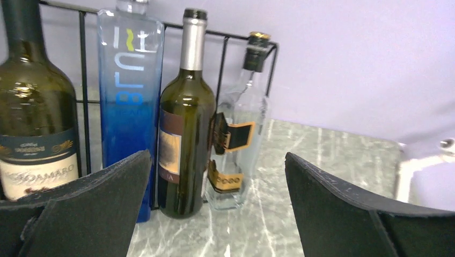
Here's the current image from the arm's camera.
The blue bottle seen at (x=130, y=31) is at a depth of 232 millimeters.
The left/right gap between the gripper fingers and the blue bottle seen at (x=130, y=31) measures 93 millimeters to the left.
